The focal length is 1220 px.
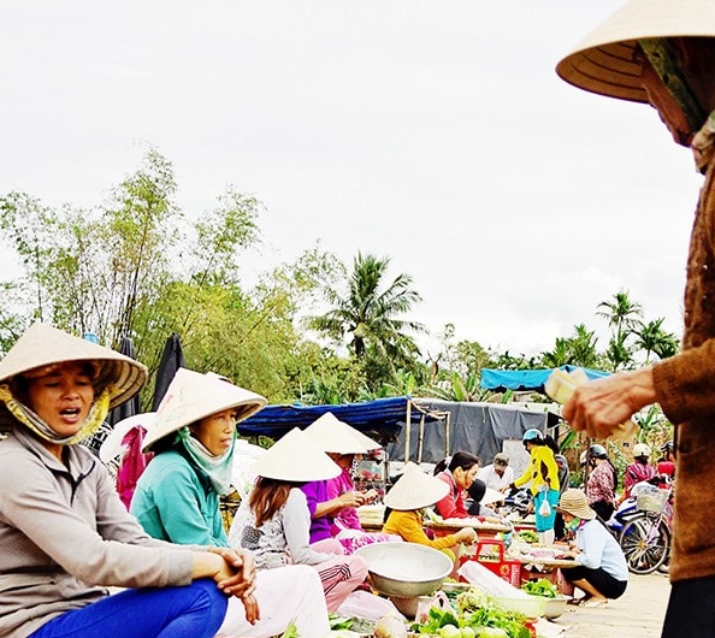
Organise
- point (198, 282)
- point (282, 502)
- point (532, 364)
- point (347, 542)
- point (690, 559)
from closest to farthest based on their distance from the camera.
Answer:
point (690, 559), point (282, 502), point (347, 542), point (198, 282), point (532, 364)

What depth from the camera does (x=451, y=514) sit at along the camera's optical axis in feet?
39.9

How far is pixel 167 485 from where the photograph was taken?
5.28 m

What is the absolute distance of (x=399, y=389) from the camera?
39.8 meters

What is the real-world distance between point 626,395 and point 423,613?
6237 mm

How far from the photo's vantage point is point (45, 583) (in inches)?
148

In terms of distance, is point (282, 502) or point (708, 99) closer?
point (708, 99)

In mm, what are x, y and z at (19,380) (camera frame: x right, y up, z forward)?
(-1065, -196, 3897)

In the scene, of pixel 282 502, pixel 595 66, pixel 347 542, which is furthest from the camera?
pixel 347 542

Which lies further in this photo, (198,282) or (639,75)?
(198,282)

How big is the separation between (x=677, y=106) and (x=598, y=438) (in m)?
0.68

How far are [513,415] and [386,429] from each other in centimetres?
1433

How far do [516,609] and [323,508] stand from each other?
168cm

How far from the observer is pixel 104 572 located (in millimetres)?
3549

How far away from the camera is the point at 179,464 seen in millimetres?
5376

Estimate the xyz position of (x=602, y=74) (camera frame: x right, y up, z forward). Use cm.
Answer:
(54, 54, 271)

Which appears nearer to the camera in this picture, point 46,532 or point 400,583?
point 46,532

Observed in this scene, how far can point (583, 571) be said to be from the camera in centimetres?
1067

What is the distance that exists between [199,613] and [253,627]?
203 centimetres

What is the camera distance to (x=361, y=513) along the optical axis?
1392 centimetres

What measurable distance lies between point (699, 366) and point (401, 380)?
38.6m

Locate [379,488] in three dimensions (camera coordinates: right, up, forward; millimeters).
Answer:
(443, -3365, 24272)

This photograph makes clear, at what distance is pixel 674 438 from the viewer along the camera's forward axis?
7.81 ft
